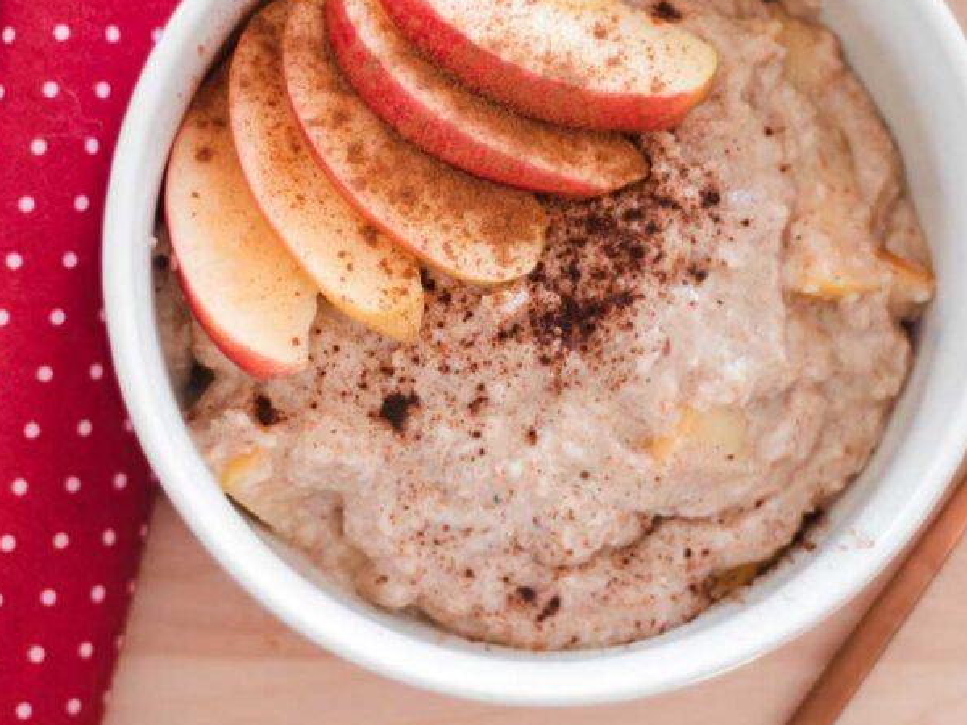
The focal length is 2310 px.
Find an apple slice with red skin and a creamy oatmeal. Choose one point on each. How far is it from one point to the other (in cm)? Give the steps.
Apple slice with red skin: pixel (313, 194), depth ~ 38.8 cm
Creamy oatmeal: pixel (608, 345), depth ~ 39.4 cm
Gap across the image ~ 5.6 cm
Depth gap = 39.4 - 38.8 = 0.6 cm
Straight-line distance = sqrt(gap across the image**2 + depth gap**2) = sqrt(5.6**2 + 0.6**2) = 5.6 cm
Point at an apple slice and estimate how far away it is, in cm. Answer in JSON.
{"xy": [529, 26], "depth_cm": 38.4}
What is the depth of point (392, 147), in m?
0.39
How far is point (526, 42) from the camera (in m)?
0.38
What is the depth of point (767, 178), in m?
0.40
